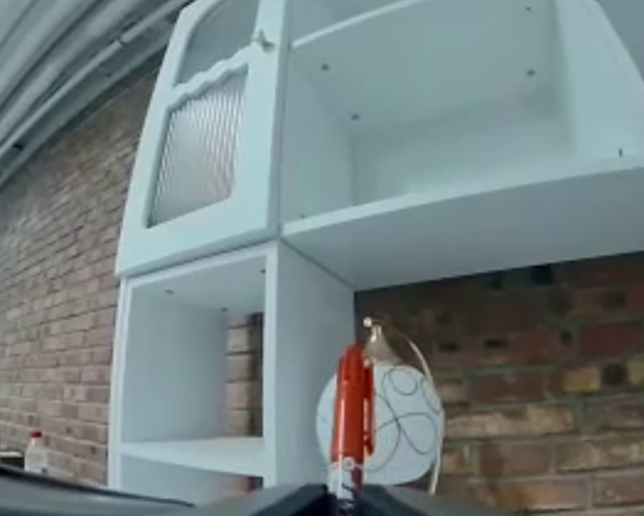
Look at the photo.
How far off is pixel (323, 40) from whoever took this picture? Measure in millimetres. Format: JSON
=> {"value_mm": 523}
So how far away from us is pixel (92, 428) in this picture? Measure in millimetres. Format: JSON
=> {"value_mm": 955}
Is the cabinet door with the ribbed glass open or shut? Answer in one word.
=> Shut
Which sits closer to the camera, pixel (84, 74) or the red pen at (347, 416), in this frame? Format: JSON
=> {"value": "red pen at (347, 416)"}
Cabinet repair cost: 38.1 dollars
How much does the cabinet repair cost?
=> The cabinet repair costs 38.1 dollars.
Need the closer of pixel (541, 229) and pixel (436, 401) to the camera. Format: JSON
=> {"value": "pixel (436, 401)"}
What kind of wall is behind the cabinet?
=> The wall behind the cabinet is made of brick.
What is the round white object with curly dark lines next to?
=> the red marker
